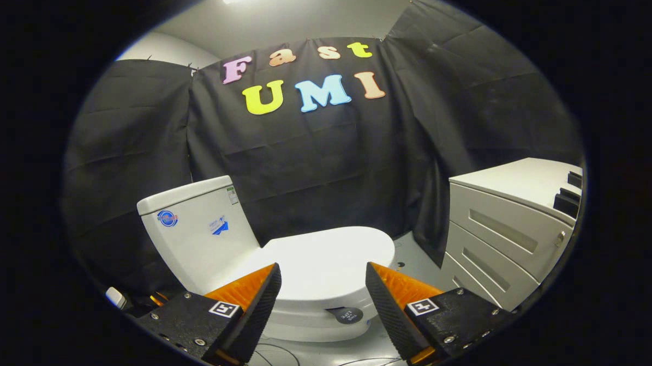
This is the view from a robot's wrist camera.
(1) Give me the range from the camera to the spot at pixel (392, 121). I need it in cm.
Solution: 111.6
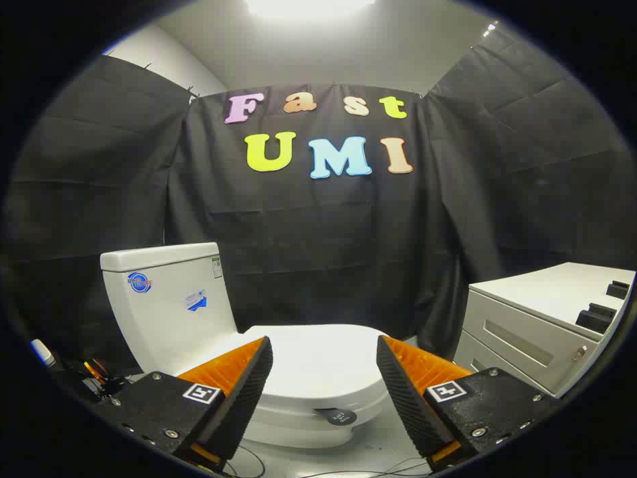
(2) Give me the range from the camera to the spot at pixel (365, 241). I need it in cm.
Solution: 115.6
